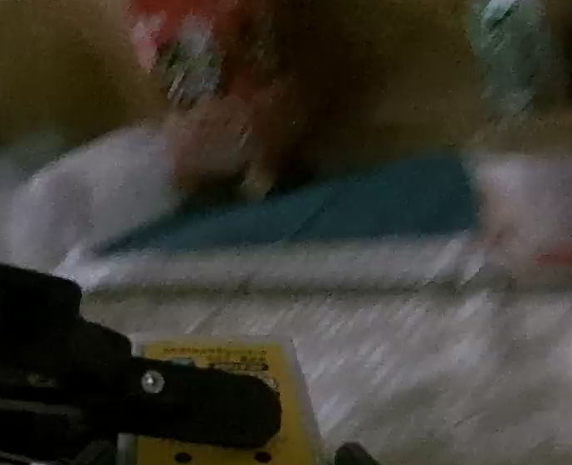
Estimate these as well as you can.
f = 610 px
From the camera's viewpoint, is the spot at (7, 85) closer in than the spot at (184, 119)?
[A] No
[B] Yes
[A] No
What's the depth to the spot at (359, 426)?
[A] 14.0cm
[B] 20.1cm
[B] 20.1cm
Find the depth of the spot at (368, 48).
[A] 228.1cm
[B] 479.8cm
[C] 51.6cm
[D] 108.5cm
[C] 51.6cm
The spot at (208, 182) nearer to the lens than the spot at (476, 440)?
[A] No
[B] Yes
[A] No
